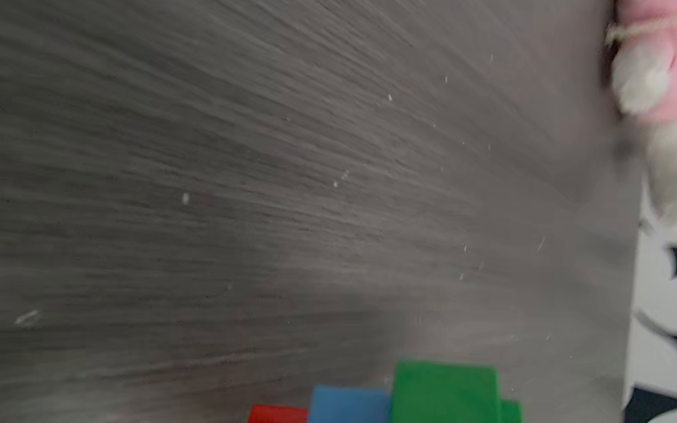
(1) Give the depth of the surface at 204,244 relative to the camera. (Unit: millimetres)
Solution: approx. 128 mm
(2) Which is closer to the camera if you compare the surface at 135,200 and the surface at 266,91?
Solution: the surface at 135,200
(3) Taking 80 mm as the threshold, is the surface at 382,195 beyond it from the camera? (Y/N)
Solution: Y
